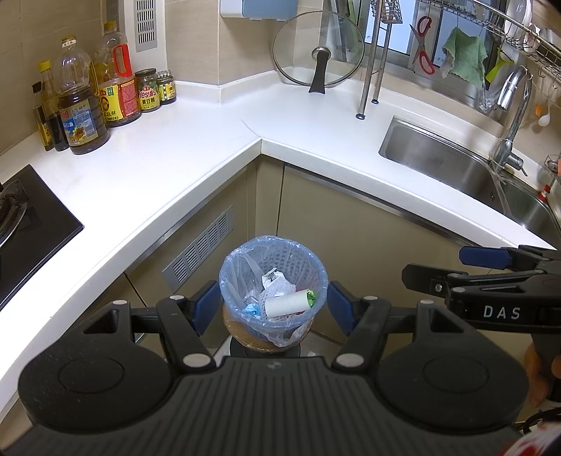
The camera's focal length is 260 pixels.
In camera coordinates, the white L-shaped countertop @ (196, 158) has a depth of 47 cm.
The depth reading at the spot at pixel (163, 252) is 42 cm.
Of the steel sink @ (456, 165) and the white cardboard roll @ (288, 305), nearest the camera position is the white cardboard roll.
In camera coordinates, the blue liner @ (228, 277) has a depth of 57 cm.
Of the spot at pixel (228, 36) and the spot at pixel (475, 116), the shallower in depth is the spot at pixel (228, 36).
